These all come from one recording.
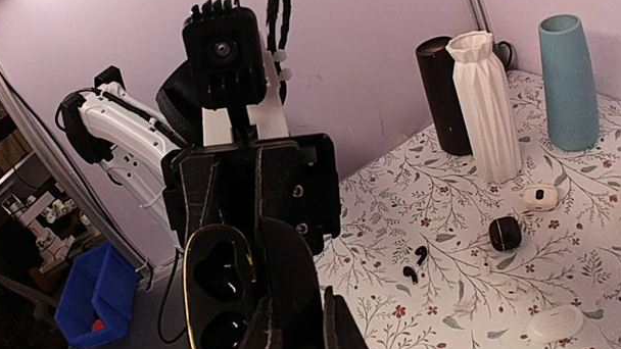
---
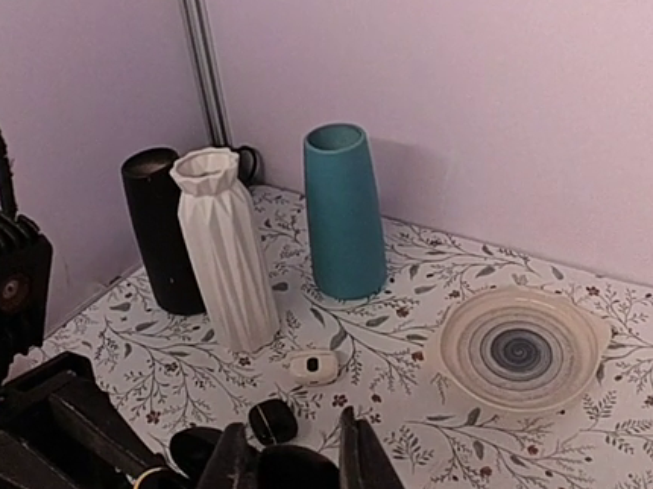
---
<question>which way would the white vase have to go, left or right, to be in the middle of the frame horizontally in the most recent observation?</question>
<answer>right</answer>
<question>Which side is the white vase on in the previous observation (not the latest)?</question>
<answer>right</answer>
